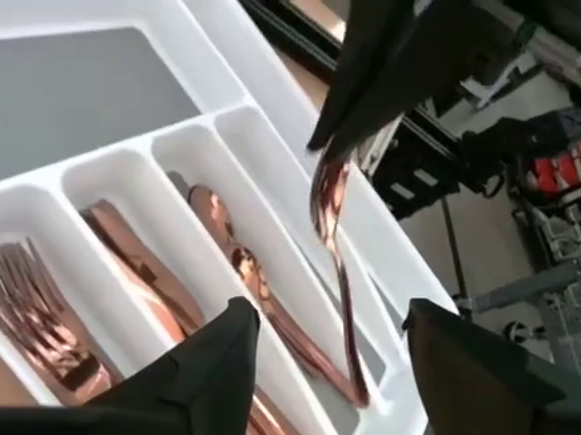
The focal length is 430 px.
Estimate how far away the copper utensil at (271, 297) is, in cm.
30.9
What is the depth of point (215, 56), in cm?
33.7
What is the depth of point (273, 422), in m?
0.266
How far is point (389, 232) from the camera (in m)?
0.387
